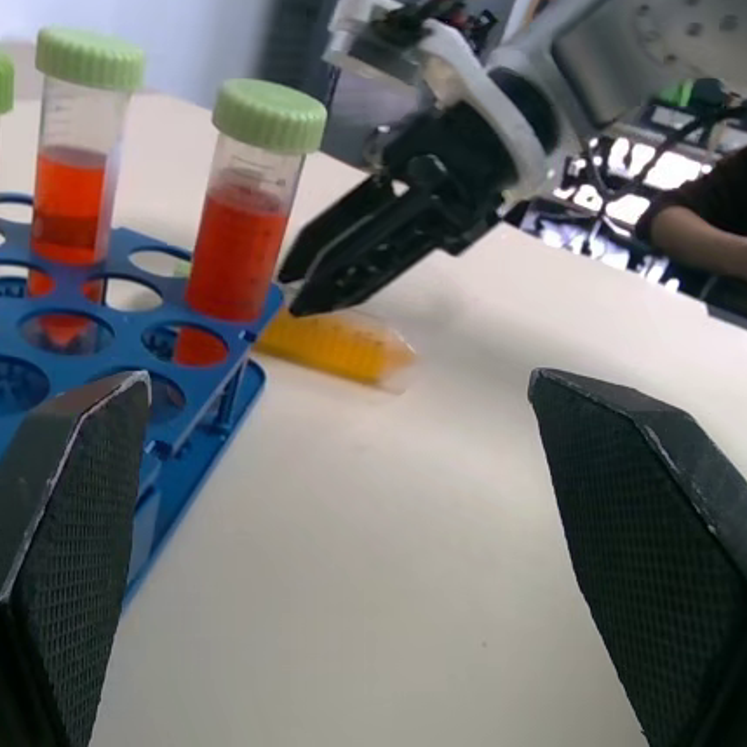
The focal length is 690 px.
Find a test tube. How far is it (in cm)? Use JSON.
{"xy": [269, 124], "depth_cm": 20.4}
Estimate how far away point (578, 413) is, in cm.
8.8
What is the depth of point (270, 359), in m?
0.308
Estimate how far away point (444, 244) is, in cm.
29.6
